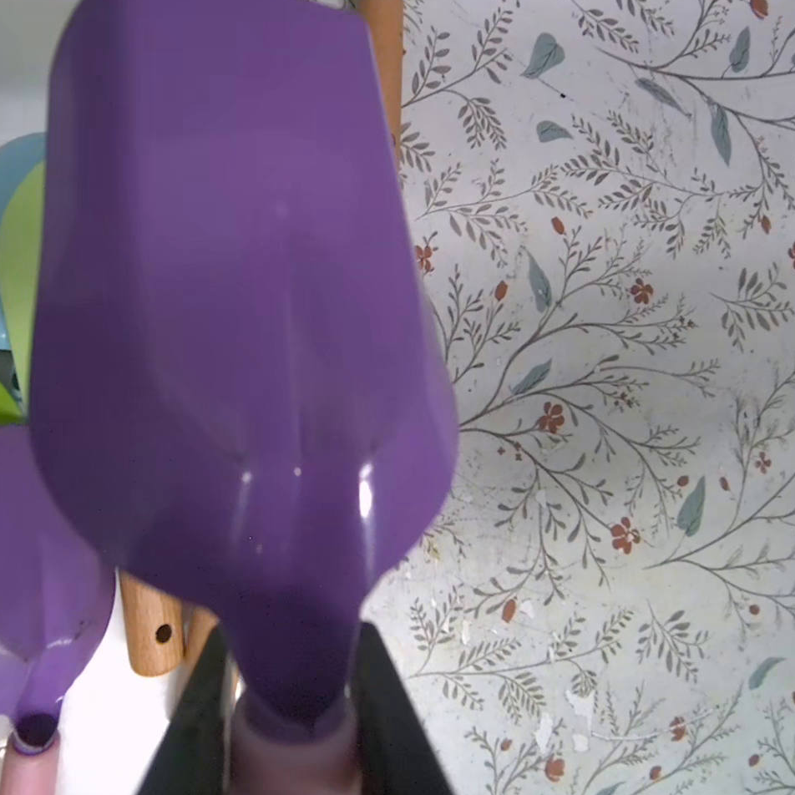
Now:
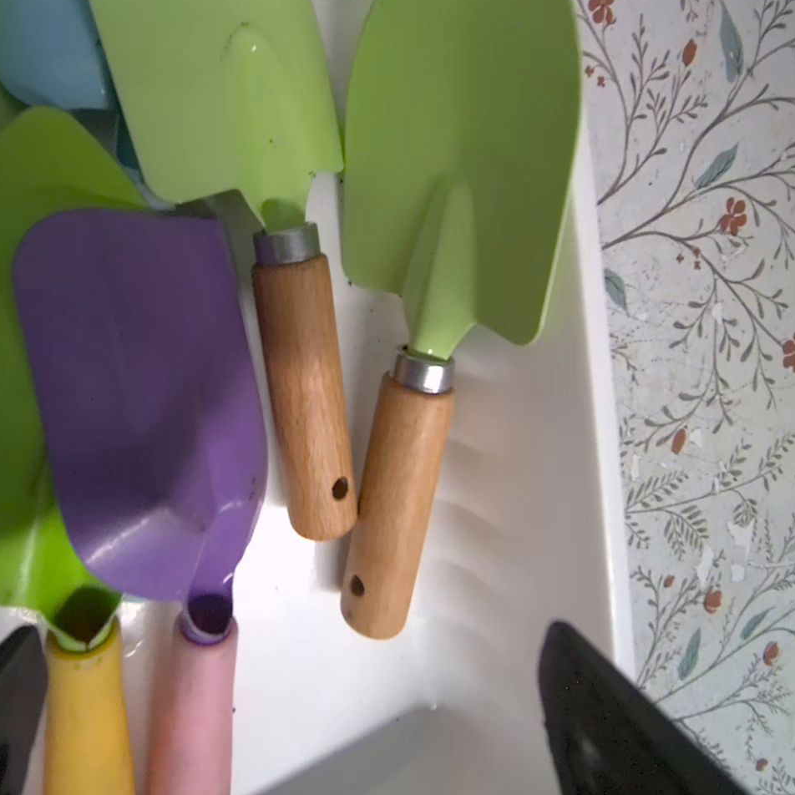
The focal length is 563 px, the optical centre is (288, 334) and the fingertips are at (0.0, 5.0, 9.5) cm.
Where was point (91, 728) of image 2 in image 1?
out of view
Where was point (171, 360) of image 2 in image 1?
[19, 531]
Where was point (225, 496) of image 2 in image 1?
[54, 634]
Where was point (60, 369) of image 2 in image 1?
out of view
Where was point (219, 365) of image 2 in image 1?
[60, 534]
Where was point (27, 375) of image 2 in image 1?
out of view
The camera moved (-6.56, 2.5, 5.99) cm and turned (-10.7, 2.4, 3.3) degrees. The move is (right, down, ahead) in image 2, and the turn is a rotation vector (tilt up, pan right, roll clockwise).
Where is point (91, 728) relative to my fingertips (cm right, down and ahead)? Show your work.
Same point in image 1: out of view, so can't triangulate
Estimated depth ≈ 13.1 cm
Right of the camera ≈ -4.6 cm
Down from the camera ≈ 8.6 cm
From the fingertips = (right, down, depth) - fingertips = (-4.6, 8.6, 13.1) - (0.0, 5.0, 9.5) = (-4.6, 3.6, 3.6) cm
If I closed now, would that point be between the fingertips? no
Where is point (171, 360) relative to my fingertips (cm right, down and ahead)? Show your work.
Same point in image 1: (19, 531)
Lens distortion: small
With the camera's turn undone = (19, 531) rotated by (10.7, -2.4, -3.3) degrees = (12, 437)
Shift in x = 12 - 171 = -159 px
Pixels from centre = 12 - 288 = -276 px
Depth = (focal length · move right - pixels from centre · move ahead) / shift = (563 · (-6.56) - (-276) · 5.99) / (-159) = (-3693.28 - (-1653.24)) / (-159) = -2040.04 / (-159) = 12.8 cm
Right of the camera = (x - centre x) · depth / focal length = (171 - 288) · 12.8 / 563 = -2.7 cm
Down from the camera = (y - centre y) · depth / focal length = (360 - 334) · 12.8 / 563 = 0.6 cm
From the fingertips = (right, down, depth) - fingertips = (-2.7, 0.6, 12.8) - (0.0, 5.0, 9.5) = (-2.7, -4.4, 3.3) cm
If I closed now, would that point be between the fingertips? no
